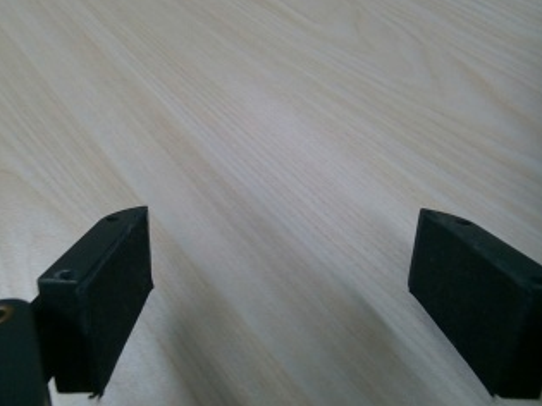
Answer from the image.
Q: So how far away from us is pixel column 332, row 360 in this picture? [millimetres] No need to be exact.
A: 109 mm
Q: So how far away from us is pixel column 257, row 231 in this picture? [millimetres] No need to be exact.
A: 129 mm
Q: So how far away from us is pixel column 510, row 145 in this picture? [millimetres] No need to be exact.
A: 154 mm
